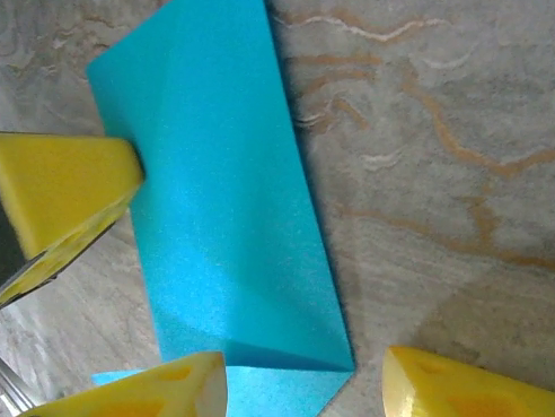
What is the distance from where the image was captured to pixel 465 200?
7.2 cm

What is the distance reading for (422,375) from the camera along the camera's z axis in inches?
2.96

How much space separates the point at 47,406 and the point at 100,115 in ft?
0.355

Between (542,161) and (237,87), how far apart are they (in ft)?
0.210

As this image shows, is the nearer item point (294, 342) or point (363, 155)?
point (363, 155)

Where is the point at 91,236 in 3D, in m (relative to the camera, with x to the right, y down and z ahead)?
(-0.065, 0.010, 0.157)

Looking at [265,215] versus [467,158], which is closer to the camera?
[467,158]

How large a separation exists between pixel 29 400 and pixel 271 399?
1.533 ft

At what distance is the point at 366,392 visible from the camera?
103mm

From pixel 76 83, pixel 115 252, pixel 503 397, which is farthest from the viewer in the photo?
pixel 115 252

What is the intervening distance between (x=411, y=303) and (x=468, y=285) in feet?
0.044

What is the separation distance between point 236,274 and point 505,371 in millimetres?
69

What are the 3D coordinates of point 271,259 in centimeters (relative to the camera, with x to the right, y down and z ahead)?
(-0.1, 1.2, 10.9)

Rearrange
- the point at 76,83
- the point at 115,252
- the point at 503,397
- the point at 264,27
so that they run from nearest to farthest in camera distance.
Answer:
the point at 503,397
the point at 264,27
the point at 76,83
the point at 115,252

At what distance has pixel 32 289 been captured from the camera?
164mm

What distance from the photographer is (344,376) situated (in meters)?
0.106

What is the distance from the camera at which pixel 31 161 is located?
0.403 feet

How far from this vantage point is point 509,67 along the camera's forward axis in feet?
0.200

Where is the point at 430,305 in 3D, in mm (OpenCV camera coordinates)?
(29, 19, 83)

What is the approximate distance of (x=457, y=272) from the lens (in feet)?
0.251

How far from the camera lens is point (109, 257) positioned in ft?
0.634

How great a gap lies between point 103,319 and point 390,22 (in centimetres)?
20.5

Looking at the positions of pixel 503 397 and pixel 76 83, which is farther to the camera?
pixel 76 83
